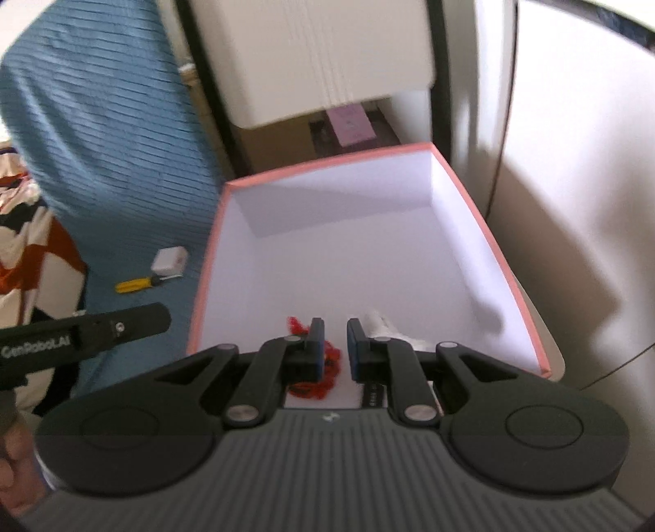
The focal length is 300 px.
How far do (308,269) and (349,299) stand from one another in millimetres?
76

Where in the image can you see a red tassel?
[323, 387]

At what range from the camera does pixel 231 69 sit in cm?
32.0

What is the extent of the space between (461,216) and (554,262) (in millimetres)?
171

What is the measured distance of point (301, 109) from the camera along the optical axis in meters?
0.375

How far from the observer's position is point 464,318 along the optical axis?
13.17 inches

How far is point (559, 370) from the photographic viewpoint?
0.265 m

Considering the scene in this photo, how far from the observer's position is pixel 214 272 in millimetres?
323

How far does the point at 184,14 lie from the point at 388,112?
1.057 metres

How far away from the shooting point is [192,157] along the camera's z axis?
0.380m

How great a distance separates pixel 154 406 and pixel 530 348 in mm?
261

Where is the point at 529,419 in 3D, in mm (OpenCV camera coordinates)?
(42, 34, 47)

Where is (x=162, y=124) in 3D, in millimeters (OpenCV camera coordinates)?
(-227, -179, 336)

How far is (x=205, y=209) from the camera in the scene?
1.457 ft

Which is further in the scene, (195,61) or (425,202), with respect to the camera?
(425,202)

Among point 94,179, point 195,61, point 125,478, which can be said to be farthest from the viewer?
point 94,179

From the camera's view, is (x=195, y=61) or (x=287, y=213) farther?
(x=287, y=213)

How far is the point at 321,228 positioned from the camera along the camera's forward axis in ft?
1.510
